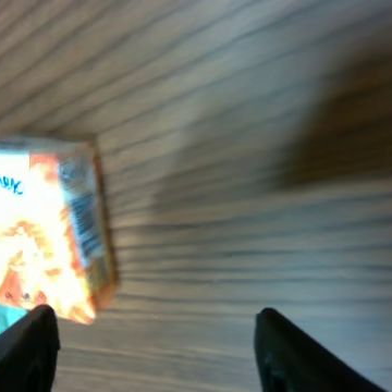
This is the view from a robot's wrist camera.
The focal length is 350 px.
Is the small orange cardboard carton seen at x=37, y=236 right of the gripper or left of it?
left
If the hand keeps moving straight where it points, how far until the fingertips are level with the small orange cardboard carton seen at x=37, y=236?
approx. 0.046 metres
